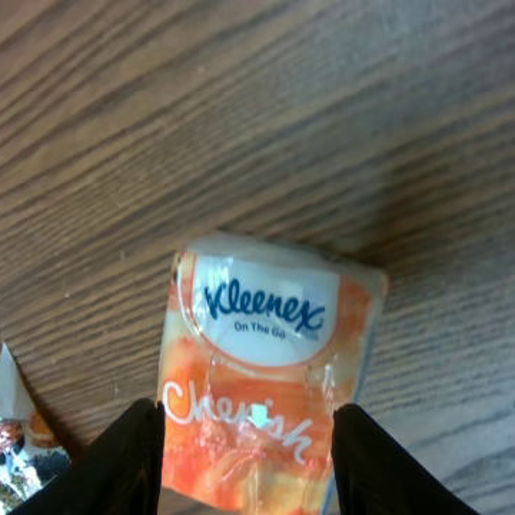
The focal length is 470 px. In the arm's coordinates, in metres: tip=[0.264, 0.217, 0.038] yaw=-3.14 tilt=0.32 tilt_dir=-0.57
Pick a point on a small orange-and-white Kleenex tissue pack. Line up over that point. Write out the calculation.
Small orange-and-white Kleenex tissue pack: pixel (273, 306)
Spot straight below the gripper: (272, 381)
Gap right in the picture ≈ 0.000 m
Gap up in the picture ≈ 0.019 m
Picture right, in the arm's axes = (cos(yaw), sin(yaw)) = (cos(-3.14), sin(-3.14)) = (-1.000, -0.002)
Picture up, in the arm's axes = (-sin(yaw), cos(yaw)) = (0.002, -1.000)
Move = gap right × picture right + gap up × picture up = 0.000 × (-1.000, -0.002) + 0.019 × (0.002, -1.000) = (0.000, -0.019) m
Target = tip + move = (0.264, 0.217) + (0.000, -0.019) = (0.264, 0.198) m
Distance to move = √(0.000² + (-0.019)²) = 0.019 m
Lined up before moving (within 0.02 m)? 0.019 < 0.02, so yes
